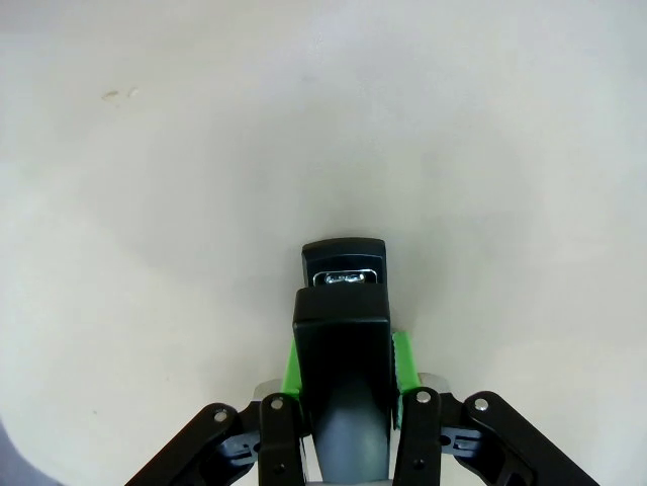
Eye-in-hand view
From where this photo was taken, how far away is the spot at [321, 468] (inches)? Its depth is about 4.6 in.
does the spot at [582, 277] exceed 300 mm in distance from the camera No.
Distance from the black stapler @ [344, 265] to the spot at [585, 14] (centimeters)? Best guess: 16.5 cm.
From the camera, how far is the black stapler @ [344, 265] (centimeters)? I'd say 13.2 cm.
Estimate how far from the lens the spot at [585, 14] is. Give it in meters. Somewhere near 0.114 m.
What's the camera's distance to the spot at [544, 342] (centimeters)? Roughly 15.5 cm.
